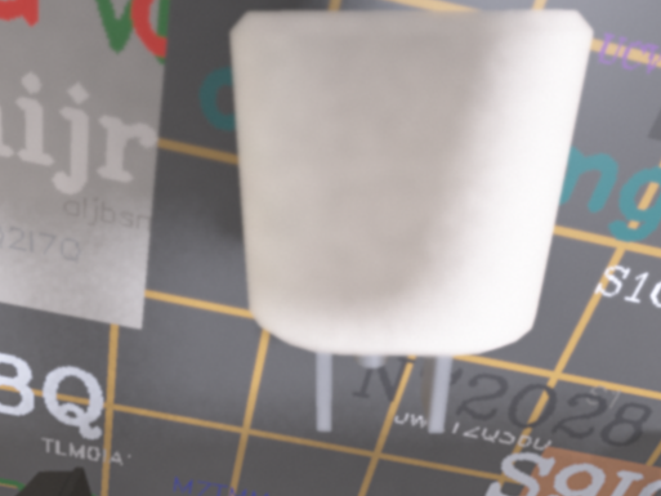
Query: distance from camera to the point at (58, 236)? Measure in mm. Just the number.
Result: 77
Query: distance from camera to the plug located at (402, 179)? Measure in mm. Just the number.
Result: 37
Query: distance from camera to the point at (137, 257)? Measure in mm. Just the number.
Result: 79
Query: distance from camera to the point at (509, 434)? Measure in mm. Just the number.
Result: 93
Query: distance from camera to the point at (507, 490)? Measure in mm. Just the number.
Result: 98
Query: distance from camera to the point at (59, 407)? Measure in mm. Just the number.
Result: 91
